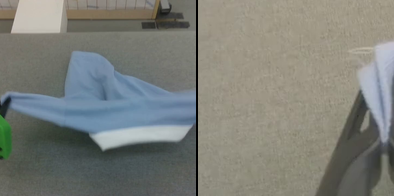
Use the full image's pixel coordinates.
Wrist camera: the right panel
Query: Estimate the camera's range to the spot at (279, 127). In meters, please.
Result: Approx. 0.302 m.
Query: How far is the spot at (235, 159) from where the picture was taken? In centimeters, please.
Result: Approx. 30.7 cm.
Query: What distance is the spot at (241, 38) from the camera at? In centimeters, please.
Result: Approx. 35.9 cm.
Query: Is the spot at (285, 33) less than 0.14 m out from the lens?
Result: No.
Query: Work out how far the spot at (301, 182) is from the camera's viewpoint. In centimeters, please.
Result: Approx. 27.9 cm.
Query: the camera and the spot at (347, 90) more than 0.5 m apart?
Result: No.
